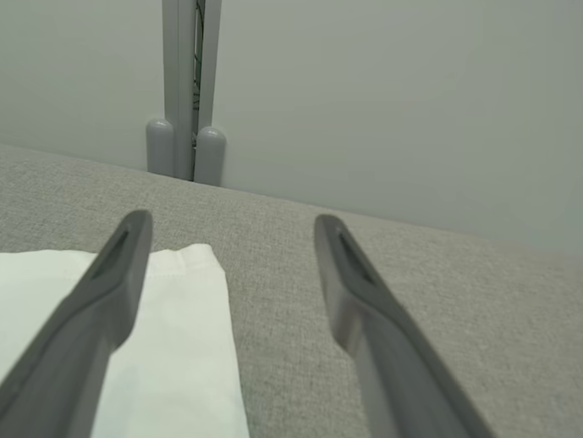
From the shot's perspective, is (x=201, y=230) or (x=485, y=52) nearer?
(x=201, y=230)

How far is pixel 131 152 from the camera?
54.5 centimetres

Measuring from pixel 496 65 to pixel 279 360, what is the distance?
40.5cm

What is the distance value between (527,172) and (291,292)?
0.431 m

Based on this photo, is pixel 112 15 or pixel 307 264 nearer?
pixel 307 264

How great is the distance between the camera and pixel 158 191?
0.263 metres

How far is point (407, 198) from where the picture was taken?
57.0cm

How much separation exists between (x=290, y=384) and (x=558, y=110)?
453 millimetres

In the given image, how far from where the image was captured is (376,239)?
281 millimetres

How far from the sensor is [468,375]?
0.687 ft

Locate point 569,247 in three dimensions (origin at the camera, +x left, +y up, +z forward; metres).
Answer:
(-0.374, -0.038, 0.605)

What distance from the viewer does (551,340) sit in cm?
24.2

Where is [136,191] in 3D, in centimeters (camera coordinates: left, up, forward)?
(10.1, 1.8, 25.7)

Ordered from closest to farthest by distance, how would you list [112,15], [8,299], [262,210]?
[8,299] → [262,210] → [112,15]

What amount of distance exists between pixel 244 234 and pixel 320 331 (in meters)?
0.075

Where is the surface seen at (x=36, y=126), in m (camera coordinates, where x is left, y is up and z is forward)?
(0.353, 0.128, 0.524)

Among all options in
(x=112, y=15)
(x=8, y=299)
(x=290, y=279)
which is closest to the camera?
(x=8, y=299)

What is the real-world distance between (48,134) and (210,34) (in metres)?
0.281

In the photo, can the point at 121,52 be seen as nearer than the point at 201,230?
No

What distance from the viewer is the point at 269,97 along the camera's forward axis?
1.589 ft

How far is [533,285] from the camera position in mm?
277

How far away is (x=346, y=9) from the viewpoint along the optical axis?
416 mm

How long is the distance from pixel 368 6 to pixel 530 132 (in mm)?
238
